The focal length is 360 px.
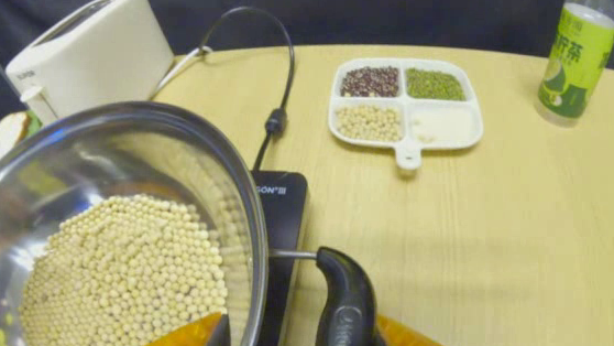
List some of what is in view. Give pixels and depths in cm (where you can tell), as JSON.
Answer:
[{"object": "wooden table", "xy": [555, 263], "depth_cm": 22.9}, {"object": "cooktop", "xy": [280, 241]}]

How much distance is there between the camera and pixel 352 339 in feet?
0.36

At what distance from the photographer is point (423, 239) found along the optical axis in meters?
0.27

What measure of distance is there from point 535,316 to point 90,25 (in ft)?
1.72

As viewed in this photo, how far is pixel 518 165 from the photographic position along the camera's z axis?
30.2 centimetres

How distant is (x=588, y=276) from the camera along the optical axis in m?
0.21

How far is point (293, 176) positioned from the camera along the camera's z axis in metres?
0.25

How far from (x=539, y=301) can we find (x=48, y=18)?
0.92 meters

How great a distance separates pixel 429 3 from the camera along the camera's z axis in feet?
1.59

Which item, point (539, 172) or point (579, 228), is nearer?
point (579, 228)

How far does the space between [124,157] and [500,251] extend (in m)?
0.29

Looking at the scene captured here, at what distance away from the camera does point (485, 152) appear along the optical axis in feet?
1.05

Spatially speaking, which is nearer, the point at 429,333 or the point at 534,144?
the point at 429,333

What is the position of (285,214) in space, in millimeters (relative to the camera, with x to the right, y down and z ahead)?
(-14, 31, 232)

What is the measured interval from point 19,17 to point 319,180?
30.66 inches

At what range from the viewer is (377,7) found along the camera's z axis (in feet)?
1.66

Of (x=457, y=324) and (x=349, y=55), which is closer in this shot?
(x=457, y=324)

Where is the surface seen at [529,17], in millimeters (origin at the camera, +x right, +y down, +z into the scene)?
(383, -305, 460)
